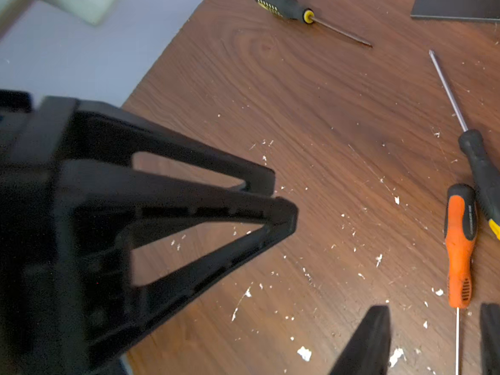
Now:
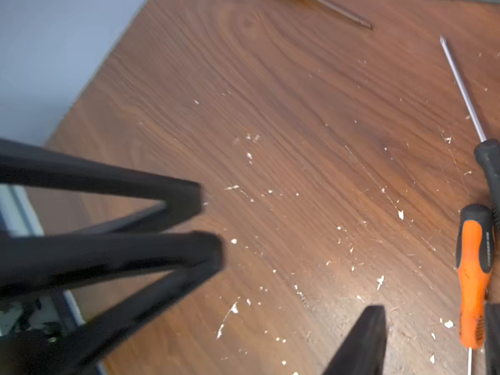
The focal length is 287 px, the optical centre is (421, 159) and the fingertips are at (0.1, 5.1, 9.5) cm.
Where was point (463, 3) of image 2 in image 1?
[448, 22]
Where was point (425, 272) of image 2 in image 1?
[419, 248]
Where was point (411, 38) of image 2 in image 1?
[405, 53]
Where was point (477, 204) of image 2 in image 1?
[461, 183]
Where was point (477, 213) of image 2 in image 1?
[460, 189]
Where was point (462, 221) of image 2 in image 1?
[448, 198]
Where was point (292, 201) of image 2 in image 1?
[302, 195]
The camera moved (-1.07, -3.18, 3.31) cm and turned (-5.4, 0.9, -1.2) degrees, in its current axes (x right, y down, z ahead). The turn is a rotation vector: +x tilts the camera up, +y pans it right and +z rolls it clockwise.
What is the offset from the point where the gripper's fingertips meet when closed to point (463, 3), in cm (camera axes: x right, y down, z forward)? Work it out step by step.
Match in image 1: (448, 22)
Lens distortion: small
Corrected for the turn = (448, 22) rotated by (5.4, -0.9, 1.2) degrees = (448, -12)
Shift in x = 448 - 463 = -15 px
Pixels from centre = 448 - 421 = 27 px
Depth = (focal length × move right - pixels from centre × move ahead) / shift = (287 × (-1.07) - 27 × 3.31) / (-15) = (-307.09 - 89.37) / (-15) = -396.46 / (-15) = 26.4 cm
Right of the camera ≈ 3.9 cm
Down from the camera ≈ -13.4 cm
Offset = (right, down, depth) - fingertips = (3.9, -13.4, 26.4) - (0.1, 5.1, 9.5) = (3.8, -18.5, 16.9) cm
Would the fingertips close on that exact spot? no
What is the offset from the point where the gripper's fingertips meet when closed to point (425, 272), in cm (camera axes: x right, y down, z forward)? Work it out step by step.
Match in image 1: (419, 248)
Lens distortion: small
Corrected for the turn = (419, 248) rotated by (5.4, -0.9, 1.2) degrees = (413, 219)
Shift in y = 219 - 272 = -53 px
Pixels from centre = 219 - 159 = 60 px
Depth = (focal length × move down - pixels from centre × move ahead) / shift = (287 × (-3.18) - 60 × 3.31) / (-53) = (-912.66 - 198.6) / (-53) = -1111.26 / (-53) = 21.0 cm
Right of the camera ≈ 0.3 cm
Down from the camera ≈ 7.7 cm
Offset = (right, down, depth) - fingertips = (0.3, 7.7, 21.0) - (0.1, 5.1, 9.5) = (0.2, 2.6, 11.5) cm
Would the fingertips close on that exact spot? no
